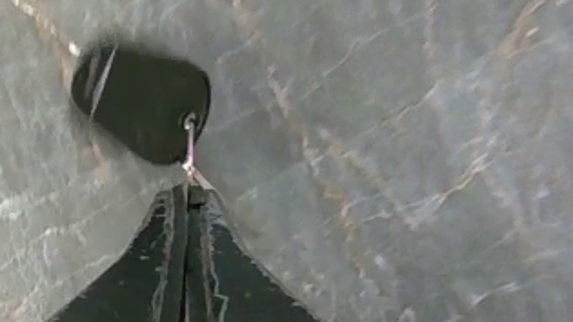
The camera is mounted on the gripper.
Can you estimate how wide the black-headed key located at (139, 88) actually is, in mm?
24

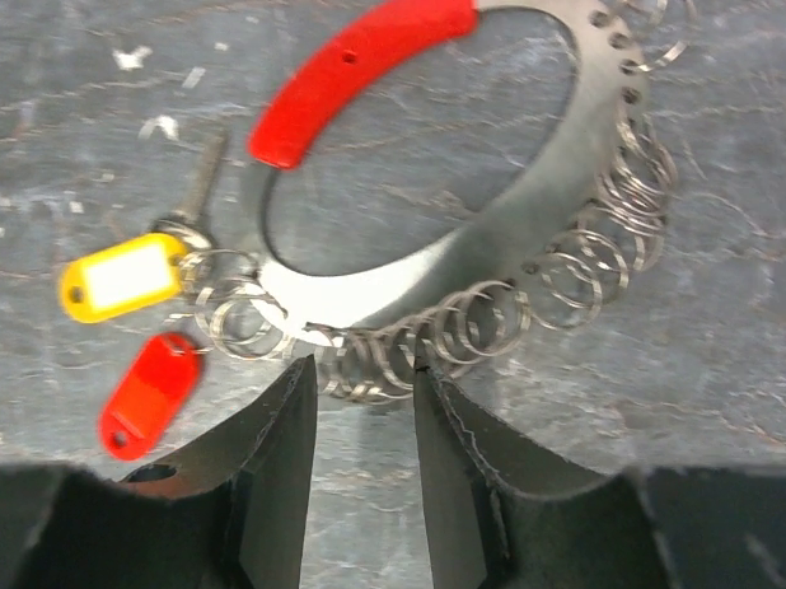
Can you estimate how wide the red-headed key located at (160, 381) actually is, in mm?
21

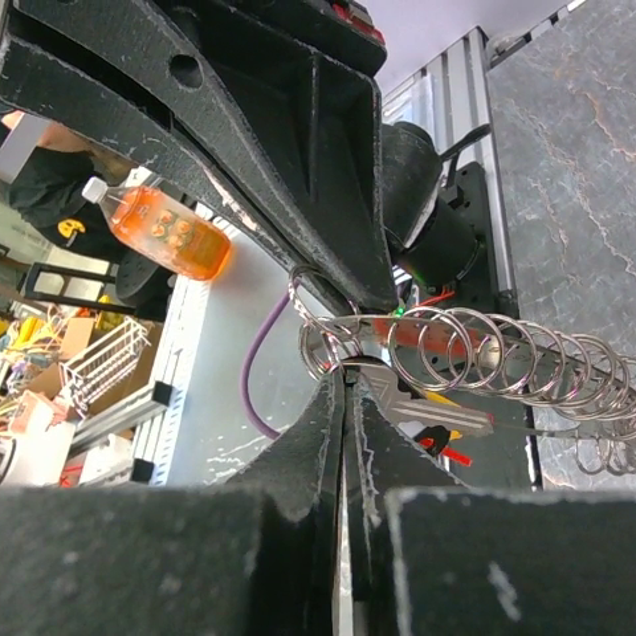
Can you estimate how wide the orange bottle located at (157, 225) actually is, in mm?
83

